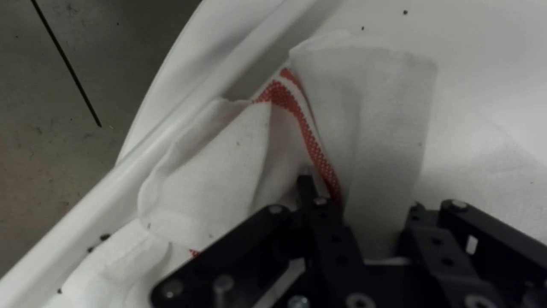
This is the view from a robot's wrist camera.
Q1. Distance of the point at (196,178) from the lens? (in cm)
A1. 15.5cm.

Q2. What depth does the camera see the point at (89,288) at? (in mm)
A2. 156mm.

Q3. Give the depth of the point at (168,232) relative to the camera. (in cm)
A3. 15.9cm.

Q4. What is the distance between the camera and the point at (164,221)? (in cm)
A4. 15.9cm.

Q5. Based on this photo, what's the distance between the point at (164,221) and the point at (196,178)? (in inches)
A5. 1.1in.

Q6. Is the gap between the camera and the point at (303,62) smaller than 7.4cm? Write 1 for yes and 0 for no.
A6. 0

